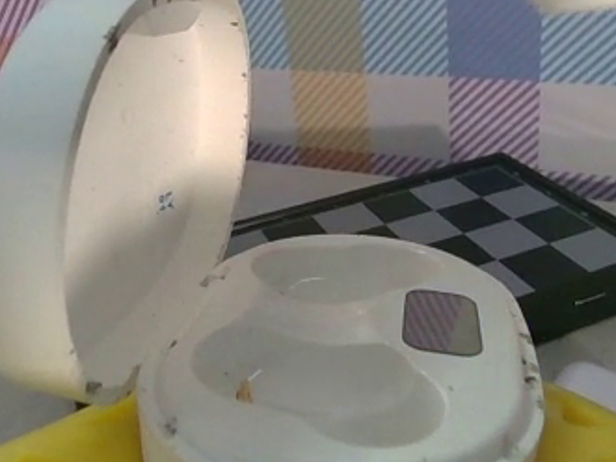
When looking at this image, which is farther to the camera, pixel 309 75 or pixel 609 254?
pixel 309 75

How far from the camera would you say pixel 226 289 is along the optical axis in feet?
0.272

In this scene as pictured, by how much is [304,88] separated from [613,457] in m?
0.732

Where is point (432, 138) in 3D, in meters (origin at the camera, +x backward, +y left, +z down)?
(-0.736, -0.127, -0.094)

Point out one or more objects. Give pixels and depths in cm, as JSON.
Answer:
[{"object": "checkerboard", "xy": [499, 230], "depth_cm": 49.3}, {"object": "open charging case", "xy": [341, 421], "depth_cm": 6.3}]

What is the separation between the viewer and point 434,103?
2.353 ft

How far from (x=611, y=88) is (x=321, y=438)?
2.126ft

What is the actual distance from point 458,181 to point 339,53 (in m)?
0.242

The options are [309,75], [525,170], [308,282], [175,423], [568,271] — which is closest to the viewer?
[175,423]

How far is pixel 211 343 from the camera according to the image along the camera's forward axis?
73 millimetres

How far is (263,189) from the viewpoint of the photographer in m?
0.689

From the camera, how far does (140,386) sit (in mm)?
69

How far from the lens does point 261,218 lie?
540 millimetres

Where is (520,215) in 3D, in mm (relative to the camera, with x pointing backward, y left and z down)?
(-509, -149, -11)

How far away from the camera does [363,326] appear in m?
0.077

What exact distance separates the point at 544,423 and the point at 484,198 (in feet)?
1.570

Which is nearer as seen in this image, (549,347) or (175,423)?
(175,423)

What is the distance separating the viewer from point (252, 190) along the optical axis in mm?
687
